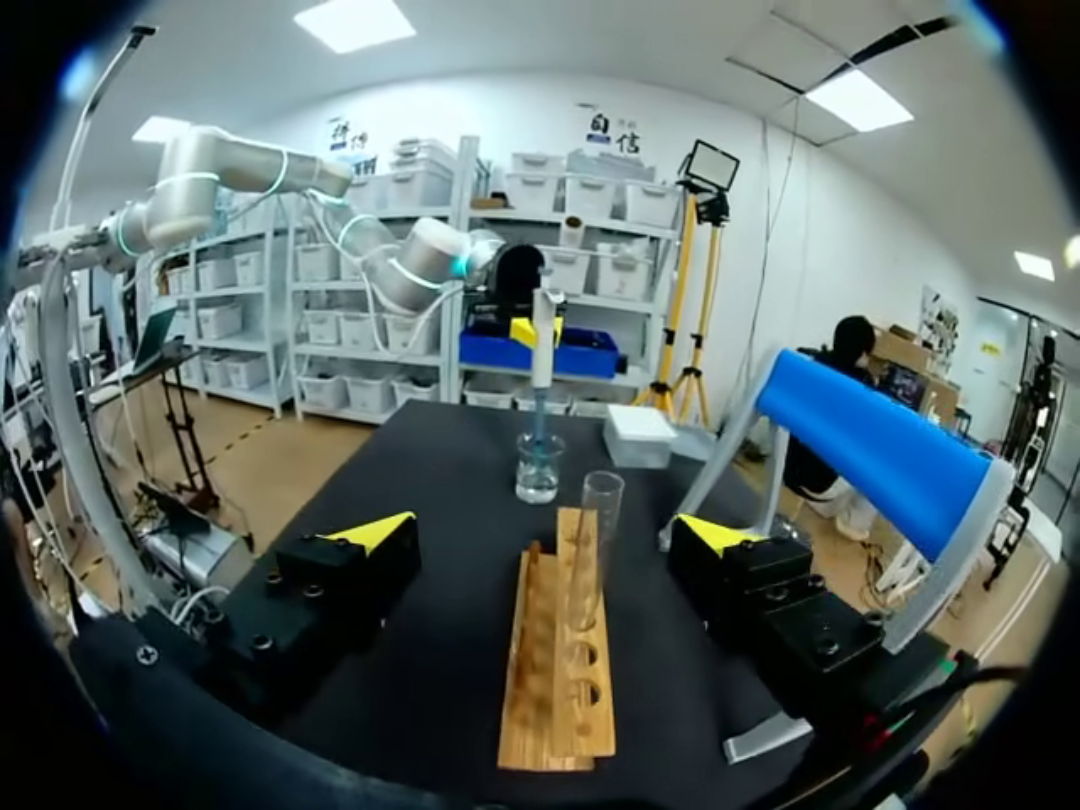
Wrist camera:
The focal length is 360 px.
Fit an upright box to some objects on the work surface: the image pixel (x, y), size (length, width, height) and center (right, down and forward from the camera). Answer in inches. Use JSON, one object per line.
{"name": "glass beaker", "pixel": [603, 491], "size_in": [0.8, 0.8, 8.0], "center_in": [0.9, 5.4, 8.3]}

